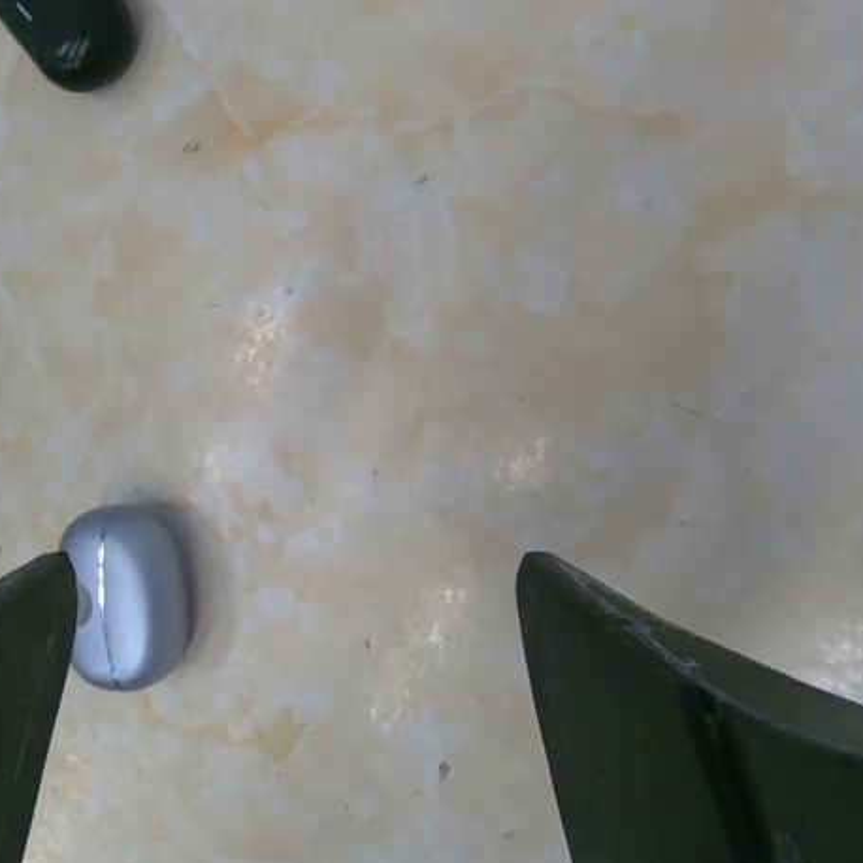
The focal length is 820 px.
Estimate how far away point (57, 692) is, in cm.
13.8
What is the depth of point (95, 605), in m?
0.270
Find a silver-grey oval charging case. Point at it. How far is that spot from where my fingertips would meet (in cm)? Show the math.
Where the fingertips would meet: pixel (297, 570), depth ≈ 14.9 cm
Silver-grey oval charging case: pixel (132, 635), depth ≈ 26.7 cm
Ahead = object depth − fingertip depth = 26.7 − 14.9 = 11.8 cm
Right of the fingertips ≈ -5.7 cm
Down from the fingertips ≈ 3.8 cm
Straight-line distance = √(ahead² + right² + down²) = √(11.8² + (-5.7)² + 3.8²) = 13.6 cm
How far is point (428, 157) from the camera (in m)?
0.247
